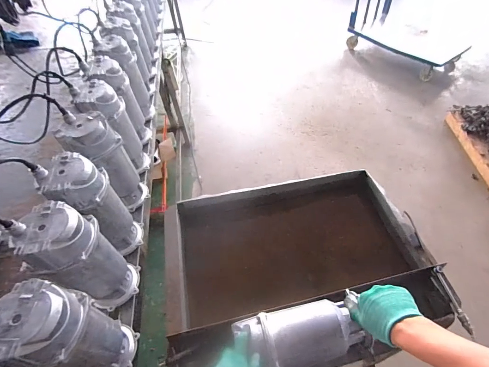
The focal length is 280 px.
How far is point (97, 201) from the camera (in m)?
0.66
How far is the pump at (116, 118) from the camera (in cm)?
92.8
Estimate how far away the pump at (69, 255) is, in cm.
64.1
